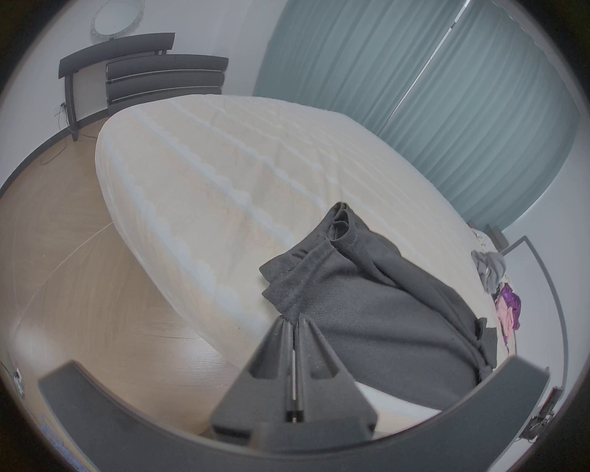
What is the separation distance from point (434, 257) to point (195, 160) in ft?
1.43

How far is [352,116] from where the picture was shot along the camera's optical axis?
49.68 inches

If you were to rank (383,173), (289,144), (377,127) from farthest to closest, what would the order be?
(377,127) → (383,173) → (289,144)

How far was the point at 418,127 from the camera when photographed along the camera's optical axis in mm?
1006

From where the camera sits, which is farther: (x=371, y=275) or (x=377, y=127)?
(x=377, y=127)

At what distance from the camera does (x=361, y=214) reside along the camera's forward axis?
22.7cm

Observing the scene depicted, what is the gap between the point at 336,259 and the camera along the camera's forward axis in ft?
0.43

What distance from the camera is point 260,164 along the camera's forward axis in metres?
0.20

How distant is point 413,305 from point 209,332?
197 mm

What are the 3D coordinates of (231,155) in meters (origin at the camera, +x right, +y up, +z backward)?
(-0.084, 0.107, -0.188)

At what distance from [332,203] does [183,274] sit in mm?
189

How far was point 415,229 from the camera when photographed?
287mm

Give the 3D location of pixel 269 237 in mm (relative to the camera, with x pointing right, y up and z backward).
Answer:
(-23, -1, -143)

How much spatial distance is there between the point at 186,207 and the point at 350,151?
1.388ft

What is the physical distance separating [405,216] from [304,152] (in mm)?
247

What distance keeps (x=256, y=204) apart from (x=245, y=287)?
0.275 ft

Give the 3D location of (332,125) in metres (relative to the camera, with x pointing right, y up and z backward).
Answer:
(0.142, 0.424, -0.528)

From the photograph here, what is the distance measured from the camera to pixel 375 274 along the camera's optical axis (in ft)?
0.46

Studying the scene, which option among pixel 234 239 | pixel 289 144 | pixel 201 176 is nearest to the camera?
pixel 234 239

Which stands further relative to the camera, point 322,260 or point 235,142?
point 235,142

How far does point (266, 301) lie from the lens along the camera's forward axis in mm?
113

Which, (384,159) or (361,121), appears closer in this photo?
(384,159)

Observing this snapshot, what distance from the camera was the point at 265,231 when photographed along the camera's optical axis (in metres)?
0.15
